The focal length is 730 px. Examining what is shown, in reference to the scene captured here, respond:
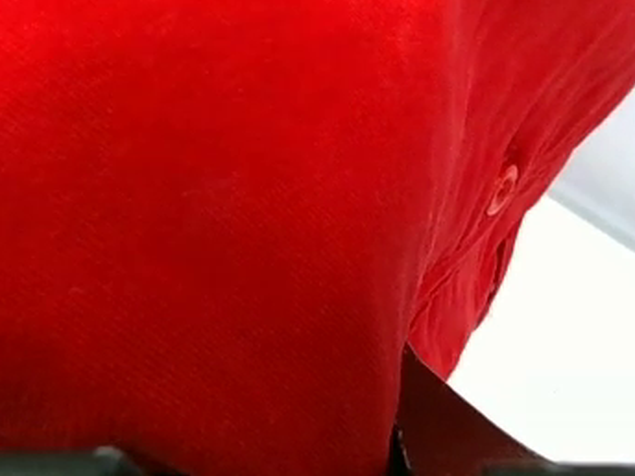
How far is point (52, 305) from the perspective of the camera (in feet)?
0.226

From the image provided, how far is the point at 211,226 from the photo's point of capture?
2.89 inches

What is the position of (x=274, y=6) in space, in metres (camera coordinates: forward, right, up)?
(0.077, -0.005, 0.025)

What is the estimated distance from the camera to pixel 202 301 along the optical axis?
0.072 metres

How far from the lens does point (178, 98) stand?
7.4 cm

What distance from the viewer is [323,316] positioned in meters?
0.076

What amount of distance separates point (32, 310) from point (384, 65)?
4.5 cm

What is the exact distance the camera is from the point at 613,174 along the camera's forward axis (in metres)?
0.650

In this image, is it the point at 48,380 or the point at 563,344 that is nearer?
the point at 48,380

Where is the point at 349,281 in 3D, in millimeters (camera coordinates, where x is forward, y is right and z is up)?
(77, 3, -5)

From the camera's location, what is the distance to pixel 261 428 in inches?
2.85

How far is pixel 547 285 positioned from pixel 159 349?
60.2 centimetres

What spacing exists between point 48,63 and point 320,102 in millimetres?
27

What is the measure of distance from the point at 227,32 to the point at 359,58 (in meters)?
0.015

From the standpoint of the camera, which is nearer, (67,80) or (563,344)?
(67,80)

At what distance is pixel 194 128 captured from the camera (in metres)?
0.074

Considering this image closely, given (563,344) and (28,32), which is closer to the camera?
(28,32)

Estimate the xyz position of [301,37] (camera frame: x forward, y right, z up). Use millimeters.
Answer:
(78, -2, 22)

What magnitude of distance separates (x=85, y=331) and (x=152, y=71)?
2.7cm

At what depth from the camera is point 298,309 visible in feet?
0.246

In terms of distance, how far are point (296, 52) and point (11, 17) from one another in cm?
2.8
